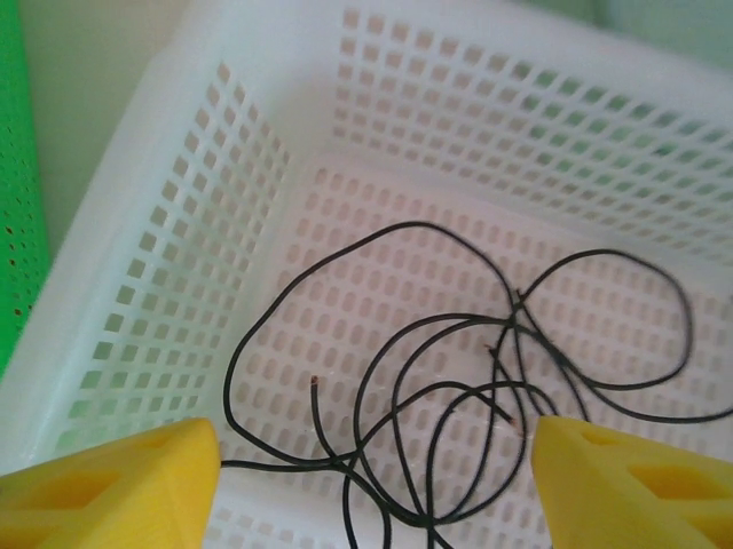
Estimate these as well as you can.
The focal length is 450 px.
Q1. In the photo, does the white basket at x=299, y=126 lie right or left of the green basket at x=24, y=248?
1: left 2: right
A1. 2

Q2. If the robot picked up the white basket at x=299, y=126 and carried it over to the green basket at x=24, y=248, would it move up or down in the image?
1: down 2: up
A2. 1

